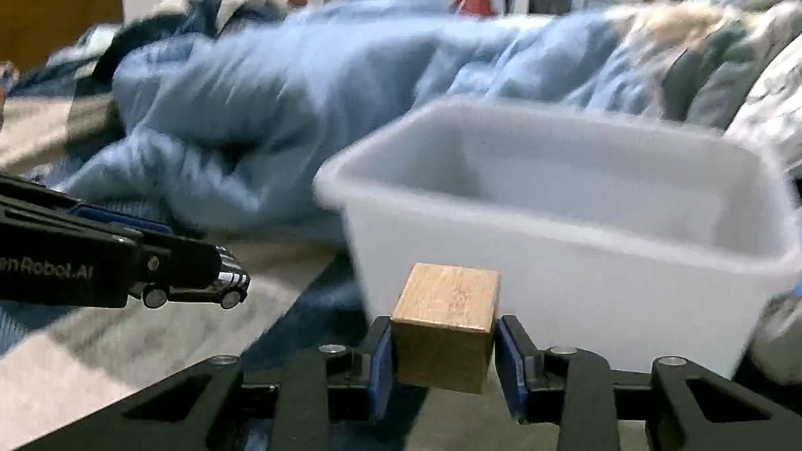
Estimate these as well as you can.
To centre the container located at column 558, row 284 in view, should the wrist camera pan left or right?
right
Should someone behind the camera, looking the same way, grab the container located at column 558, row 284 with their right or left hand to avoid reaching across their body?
right
